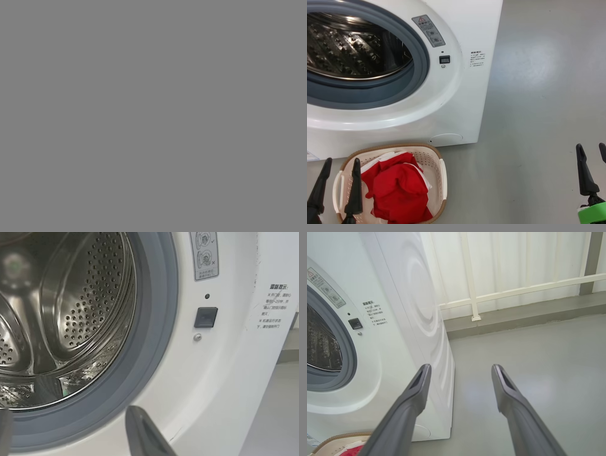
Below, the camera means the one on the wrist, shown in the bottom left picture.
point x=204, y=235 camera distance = 0.31 meters
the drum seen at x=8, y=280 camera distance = 0.59 meters
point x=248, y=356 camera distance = 0.37 meters
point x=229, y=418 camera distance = 0.40 meters
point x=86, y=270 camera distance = 0.63 meters
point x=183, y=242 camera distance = 0.31 meters
